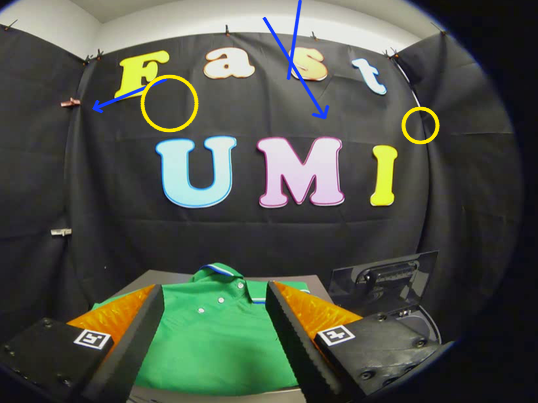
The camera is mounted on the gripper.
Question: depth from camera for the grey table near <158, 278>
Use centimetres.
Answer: 40.0

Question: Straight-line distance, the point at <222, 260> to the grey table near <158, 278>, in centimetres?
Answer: 47.8

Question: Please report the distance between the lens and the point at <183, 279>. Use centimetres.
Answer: 40.7

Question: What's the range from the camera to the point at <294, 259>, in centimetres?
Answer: 92.0

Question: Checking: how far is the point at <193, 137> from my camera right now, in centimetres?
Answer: 80.3

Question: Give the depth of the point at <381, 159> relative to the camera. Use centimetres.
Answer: 95.4

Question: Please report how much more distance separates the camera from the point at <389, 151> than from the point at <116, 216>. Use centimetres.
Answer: 19.1

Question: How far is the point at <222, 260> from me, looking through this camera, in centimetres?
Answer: 86.8

